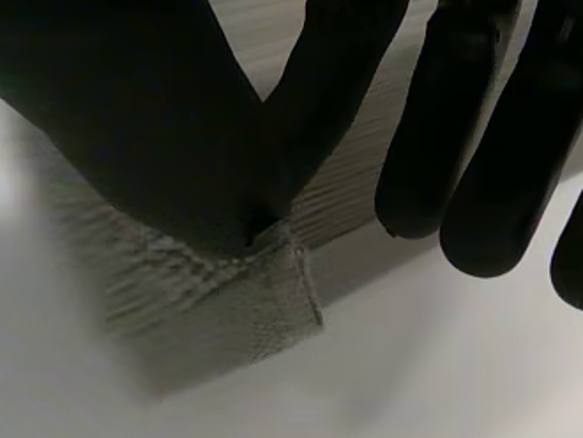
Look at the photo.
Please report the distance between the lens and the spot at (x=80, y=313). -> 185 millimetres
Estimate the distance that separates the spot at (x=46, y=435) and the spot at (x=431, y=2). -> 199 millimetres
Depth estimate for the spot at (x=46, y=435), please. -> 174 millimetres
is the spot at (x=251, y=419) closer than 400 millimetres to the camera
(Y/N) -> Y
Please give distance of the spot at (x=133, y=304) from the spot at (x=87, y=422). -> 32 millimetres
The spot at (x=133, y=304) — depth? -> 190 millimetres
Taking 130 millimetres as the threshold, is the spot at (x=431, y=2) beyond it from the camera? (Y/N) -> Y
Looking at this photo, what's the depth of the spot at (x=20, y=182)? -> 189 millimetres
